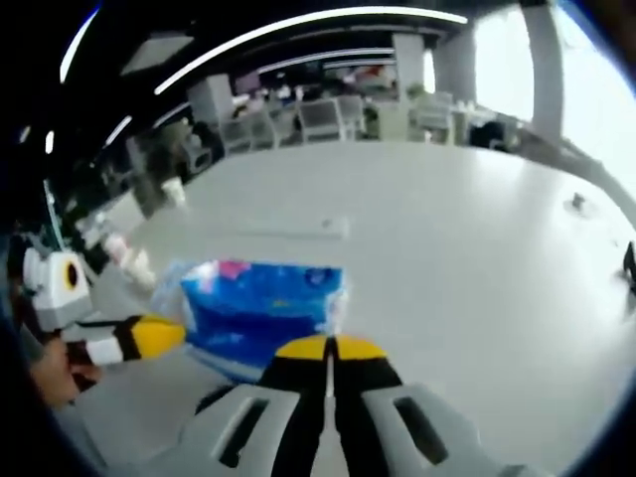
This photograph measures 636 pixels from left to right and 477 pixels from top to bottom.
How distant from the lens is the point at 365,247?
0.314 m

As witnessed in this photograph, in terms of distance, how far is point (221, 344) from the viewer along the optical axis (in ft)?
0.439

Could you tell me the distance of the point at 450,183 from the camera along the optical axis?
1.423ft

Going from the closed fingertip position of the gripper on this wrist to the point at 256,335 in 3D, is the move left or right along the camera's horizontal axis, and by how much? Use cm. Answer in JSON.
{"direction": "left", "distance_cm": 6.2}

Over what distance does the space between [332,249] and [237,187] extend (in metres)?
0.422

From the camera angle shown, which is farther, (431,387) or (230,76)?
(230,76)

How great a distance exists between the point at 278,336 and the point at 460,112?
3.142m

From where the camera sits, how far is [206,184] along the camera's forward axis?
0.686 meters

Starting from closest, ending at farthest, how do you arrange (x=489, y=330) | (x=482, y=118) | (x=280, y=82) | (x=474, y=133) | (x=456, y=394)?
(x=456, y=394) → (x=489, y=330) → (x=474, y=133) → (x=482, y=118) → (x=280, y=82)

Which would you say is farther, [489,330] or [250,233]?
[250,233]

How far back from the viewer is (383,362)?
7.9 centimetres

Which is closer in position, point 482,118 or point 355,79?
point 482,118

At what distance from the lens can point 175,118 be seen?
3739 mm

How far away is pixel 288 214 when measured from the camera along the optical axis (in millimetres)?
415

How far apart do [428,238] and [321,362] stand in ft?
0.937

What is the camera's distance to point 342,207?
0.405 metres

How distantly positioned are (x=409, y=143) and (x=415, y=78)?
4.724 metres

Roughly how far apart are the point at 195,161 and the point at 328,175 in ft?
9.373

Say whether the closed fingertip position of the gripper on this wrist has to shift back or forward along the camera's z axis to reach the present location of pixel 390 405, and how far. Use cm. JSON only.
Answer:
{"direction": "back", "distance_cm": 8.0}

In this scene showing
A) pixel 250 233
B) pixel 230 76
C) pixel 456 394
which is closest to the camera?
pixel 456 394

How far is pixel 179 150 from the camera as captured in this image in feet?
12.367

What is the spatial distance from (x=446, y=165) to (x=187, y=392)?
29.23 inches

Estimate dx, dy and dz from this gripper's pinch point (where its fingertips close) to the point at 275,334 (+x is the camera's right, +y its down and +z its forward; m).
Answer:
(-0.048, 0.009, 0.010)

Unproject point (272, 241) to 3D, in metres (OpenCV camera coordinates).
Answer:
(-0.093, -0.003, 0.354)

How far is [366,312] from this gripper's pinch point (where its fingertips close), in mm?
113

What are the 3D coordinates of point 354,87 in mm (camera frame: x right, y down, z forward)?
(655, -3768, 4080)

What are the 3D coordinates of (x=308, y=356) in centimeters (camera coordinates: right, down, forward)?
(-0.8, 5.0, 8.5)
